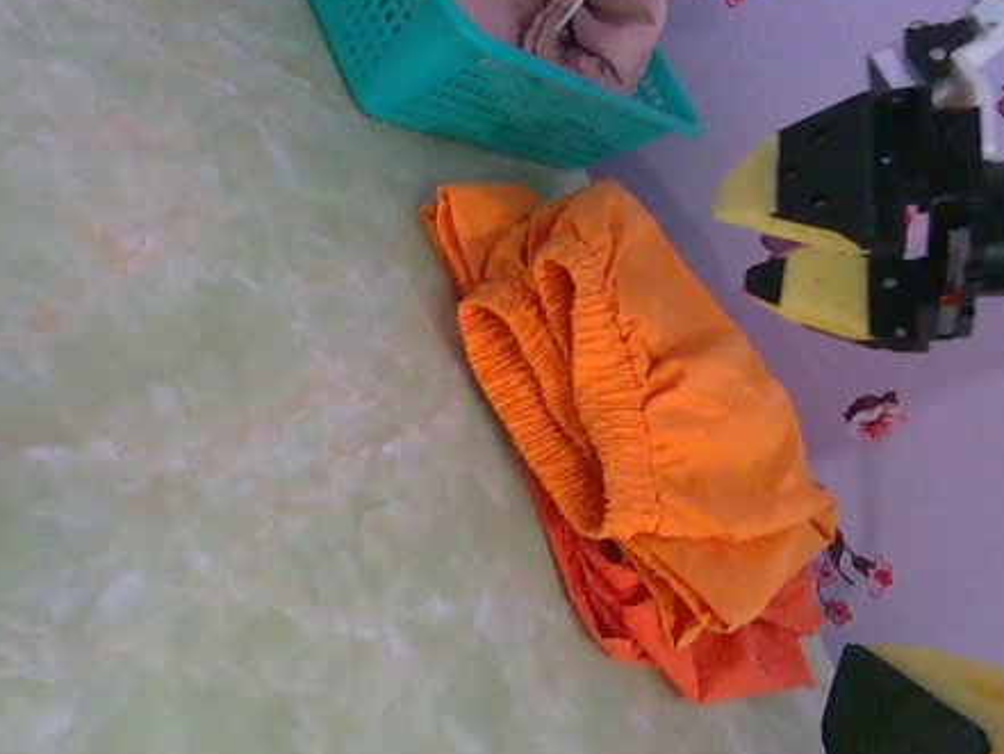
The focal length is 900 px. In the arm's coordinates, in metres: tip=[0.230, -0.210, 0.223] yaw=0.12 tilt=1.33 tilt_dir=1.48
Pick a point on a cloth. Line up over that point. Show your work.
Cloth: at (688, 515)
Going straight down, the gripper lands: below the picture
Gap right in the picture ≈ 0.334 m
Gap up in the picture ≈ 0.221 m
Picture right, in the arm's axes = (cos(yaw), sin(yaw)) = (cos(0.12), sin(0.12)) = (0.993, 0.120)
Picture up, in the arm's axes = (-sin(yaw), cos(yaw)) = (-0.120, 0.993)
Move = gap right × picture right + gap up × picture up = 0.334 × (0.993, 0.120) + 0.221 × (-0.120, 0.993) = (0.305, 0.260) m
Target = tip + move = (0.230, -0.210) + (0.305, 0.260) = (0.535, 0.050) m
Distance to move = √(0.305² + 0.260²) = 0.401 m
Lined up already (within 0.02 m)? 0.401 ≥ 0.02, so no
